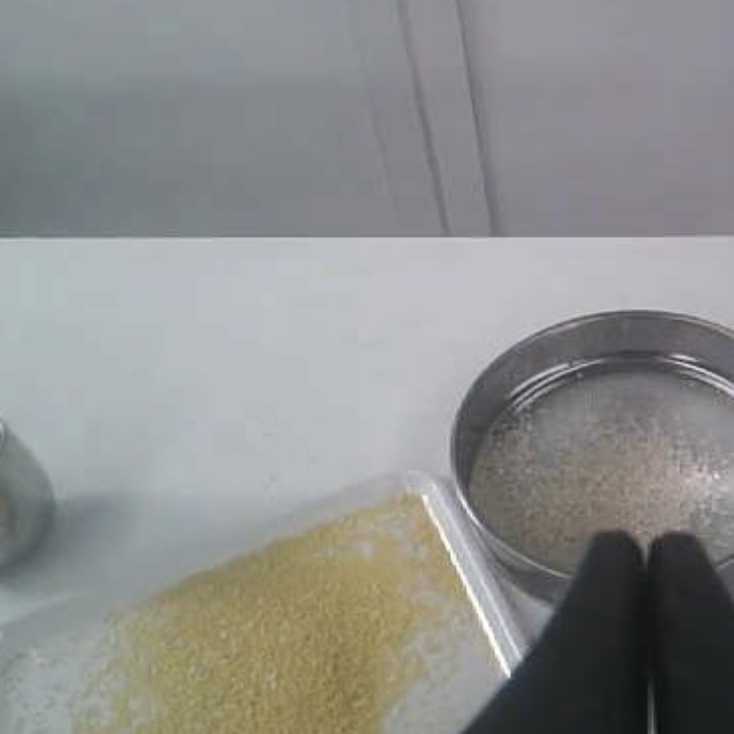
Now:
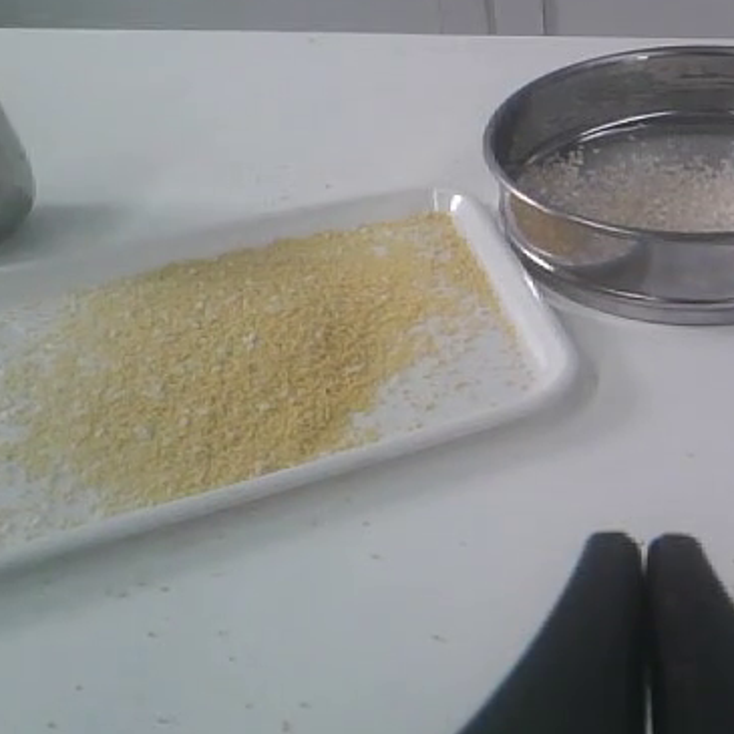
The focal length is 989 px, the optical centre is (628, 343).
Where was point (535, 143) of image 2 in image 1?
[492, 413]
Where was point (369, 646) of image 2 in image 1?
out of view
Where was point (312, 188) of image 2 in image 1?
[299, 466]
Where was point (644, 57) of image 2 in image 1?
[580, 324]
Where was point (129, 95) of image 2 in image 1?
[114, 346]
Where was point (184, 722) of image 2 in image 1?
out of view
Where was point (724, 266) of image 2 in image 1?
hidden
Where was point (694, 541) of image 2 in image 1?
on the gripper
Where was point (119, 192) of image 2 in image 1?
[128, 483]
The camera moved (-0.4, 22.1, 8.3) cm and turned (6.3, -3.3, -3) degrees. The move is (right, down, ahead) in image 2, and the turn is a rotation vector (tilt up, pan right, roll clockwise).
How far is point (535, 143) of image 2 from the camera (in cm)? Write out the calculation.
Match in image 1: (492, 413)
Lens distortion: small
Without the rotation = (492, 413) rotated by (-6.3, 3.3, 3) degrees = (542, 517)
Parallax in y = 517 - 143 = 374 px
Pixels from centre = 517 - 343 = 174 px
Depth = (focal length * move down - pixels from centre * move ahead) / parallax = (989 * 22.1 - 174 * 8.3) / 374 = (21856.9 - 1444.2) / 374 = 20412.7 / 374 = 54.6 cm
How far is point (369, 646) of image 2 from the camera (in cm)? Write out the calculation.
Match in image 1: out of view, so can't triangulate
Depth: about 31.0 cm
